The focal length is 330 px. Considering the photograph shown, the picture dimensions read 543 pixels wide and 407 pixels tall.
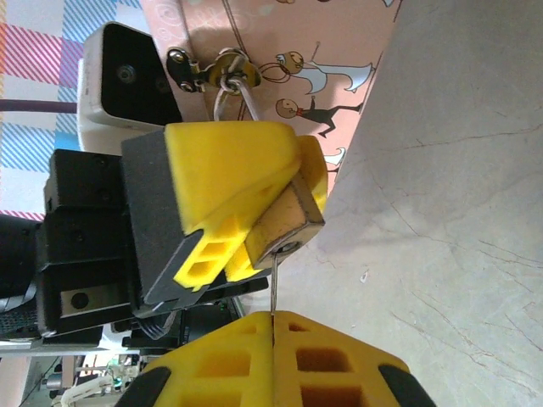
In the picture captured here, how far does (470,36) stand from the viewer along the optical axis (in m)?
0.17

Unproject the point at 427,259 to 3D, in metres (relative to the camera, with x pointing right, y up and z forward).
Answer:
(0.084, -0.029, 0.175)

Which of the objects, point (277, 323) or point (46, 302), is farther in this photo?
point (46, 302)

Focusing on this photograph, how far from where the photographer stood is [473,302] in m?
0.15

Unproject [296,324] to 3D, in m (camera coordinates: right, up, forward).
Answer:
(0.007, -0.029, 0.082)

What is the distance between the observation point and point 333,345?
71 millimetres

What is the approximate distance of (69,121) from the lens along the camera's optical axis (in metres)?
0.66

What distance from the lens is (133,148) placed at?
11.4 centimetres

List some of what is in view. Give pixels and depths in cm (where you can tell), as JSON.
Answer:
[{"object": "small brass padlock", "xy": [240, 64], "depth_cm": 12.1}, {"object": "thin grey key", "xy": [273, 284]}]

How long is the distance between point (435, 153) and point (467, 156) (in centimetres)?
2.0

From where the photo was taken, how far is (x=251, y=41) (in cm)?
11.6

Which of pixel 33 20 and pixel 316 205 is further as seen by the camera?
pixel 33 20

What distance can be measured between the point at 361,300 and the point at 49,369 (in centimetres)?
103.1

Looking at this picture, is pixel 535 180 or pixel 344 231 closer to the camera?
pixel 535 180

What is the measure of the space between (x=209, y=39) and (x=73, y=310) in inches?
4.22

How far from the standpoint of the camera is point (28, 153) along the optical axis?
2.118ft

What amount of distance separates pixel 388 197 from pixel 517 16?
10.7 cm

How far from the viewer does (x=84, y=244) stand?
0.12 metres
